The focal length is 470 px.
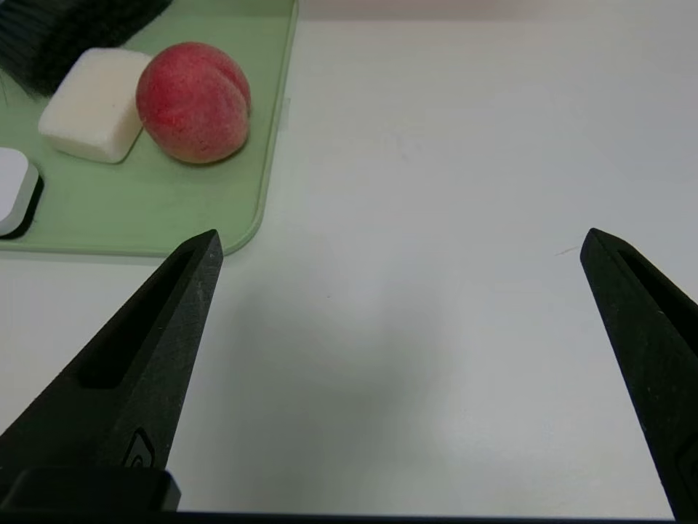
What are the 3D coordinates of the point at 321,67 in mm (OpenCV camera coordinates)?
(-22, -152, 370)

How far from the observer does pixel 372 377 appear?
27.1 centimetres

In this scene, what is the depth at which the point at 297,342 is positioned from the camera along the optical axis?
0.282 metres

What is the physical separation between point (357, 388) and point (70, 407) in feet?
0.693

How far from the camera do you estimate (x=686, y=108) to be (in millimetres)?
333

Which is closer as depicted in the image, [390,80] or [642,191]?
[642,191]

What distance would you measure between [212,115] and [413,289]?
0.162 meters

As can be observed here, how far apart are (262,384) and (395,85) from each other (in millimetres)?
237

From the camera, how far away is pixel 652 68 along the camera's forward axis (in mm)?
350

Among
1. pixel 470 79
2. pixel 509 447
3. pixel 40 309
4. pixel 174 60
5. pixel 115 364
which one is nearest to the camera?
pixel 115 364

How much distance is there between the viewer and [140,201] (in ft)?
1.073

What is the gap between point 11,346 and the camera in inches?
11.55

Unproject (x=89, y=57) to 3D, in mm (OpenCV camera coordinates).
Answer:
(-191, -151, 349)

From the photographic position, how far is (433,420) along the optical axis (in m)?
0.259

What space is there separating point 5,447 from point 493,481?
236 millimetres

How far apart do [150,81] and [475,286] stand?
23.0 cm

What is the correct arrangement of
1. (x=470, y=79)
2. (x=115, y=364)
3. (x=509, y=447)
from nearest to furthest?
(x=115, y=364) → (x=509, y=447) → (x=470, y=79)

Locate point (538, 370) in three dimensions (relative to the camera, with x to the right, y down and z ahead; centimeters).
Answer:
(10.8, 6.2, 26.5)

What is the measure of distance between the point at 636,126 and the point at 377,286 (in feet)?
0.722

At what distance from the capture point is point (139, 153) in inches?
13.55

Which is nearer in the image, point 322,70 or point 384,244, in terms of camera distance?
point 384,244

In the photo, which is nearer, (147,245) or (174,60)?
(174,60)

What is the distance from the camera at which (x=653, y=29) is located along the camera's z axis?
0.366m
